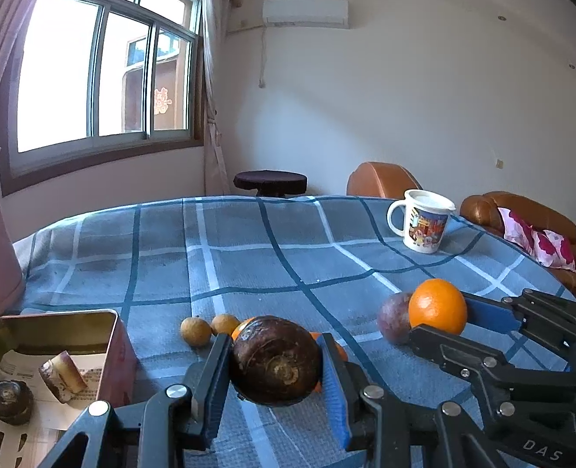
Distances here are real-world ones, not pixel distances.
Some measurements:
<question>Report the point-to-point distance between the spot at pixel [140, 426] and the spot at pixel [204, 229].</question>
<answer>around 35.2 centimeters</answer>
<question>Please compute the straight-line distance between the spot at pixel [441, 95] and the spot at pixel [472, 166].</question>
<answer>around 76.3 centimeters</answer>
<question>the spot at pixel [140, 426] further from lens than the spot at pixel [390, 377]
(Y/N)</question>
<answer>N</answer>
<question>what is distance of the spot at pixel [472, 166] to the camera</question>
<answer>around 219.8 centimeters</answer>
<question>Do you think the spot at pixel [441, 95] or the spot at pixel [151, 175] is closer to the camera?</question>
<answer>the spot at pixel [151, 175]</answer>
